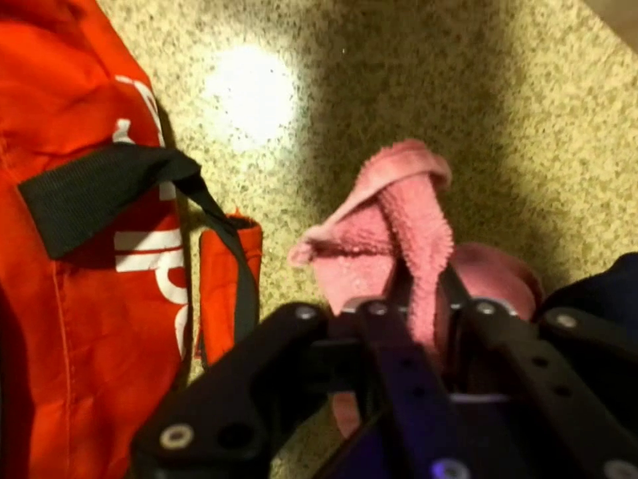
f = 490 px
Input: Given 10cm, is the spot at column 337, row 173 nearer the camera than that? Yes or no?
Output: No.
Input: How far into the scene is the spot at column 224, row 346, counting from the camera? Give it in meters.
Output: 0.322m.
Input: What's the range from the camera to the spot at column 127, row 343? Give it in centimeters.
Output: 27.2cm.
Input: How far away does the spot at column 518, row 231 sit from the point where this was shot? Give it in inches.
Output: 14.0in.
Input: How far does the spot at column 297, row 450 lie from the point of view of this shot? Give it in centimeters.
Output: 11.0cm.
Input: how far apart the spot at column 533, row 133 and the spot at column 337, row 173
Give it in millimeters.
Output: 147mm.
